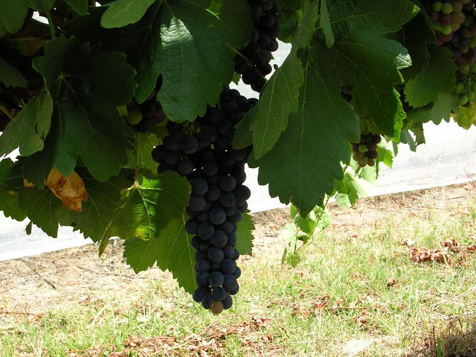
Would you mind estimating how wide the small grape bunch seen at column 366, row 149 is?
4.2cm
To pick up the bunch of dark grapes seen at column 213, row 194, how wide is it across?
8.7cm
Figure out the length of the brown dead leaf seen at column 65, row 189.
6.4cm
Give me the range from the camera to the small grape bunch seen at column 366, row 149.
96.4cm
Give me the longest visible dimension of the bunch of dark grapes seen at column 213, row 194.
20.8cm
